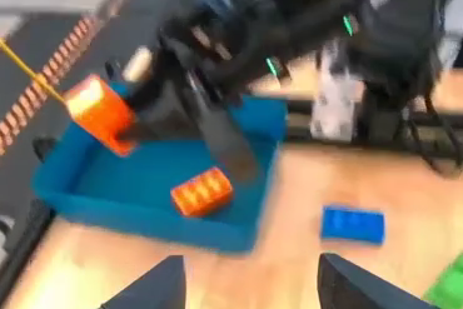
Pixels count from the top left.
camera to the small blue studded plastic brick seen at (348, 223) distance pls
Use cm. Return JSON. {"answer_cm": 41.8}
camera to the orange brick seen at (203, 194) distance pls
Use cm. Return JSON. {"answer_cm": 45.5}
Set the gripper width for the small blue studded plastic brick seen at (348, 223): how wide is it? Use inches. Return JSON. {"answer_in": 1.2}
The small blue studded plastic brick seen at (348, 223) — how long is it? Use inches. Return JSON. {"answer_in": 2.4}
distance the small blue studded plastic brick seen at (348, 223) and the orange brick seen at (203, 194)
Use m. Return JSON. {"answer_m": 0.158}
